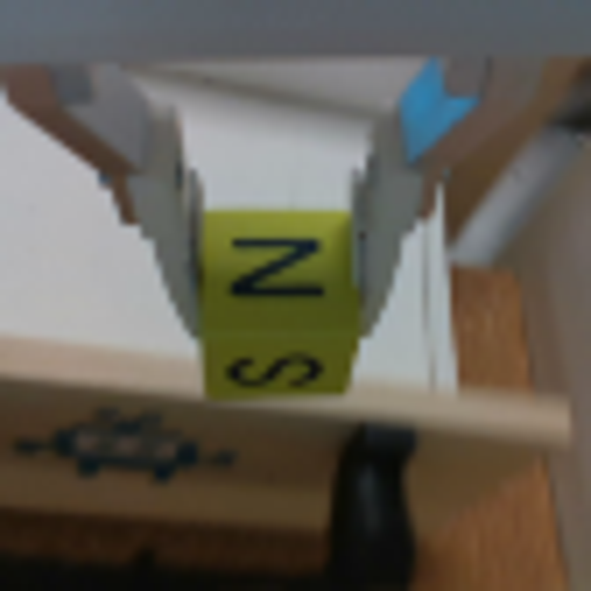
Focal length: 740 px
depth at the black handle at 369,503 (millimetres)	276
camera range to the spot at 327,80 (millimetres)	481
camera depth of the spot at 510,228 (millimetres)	700
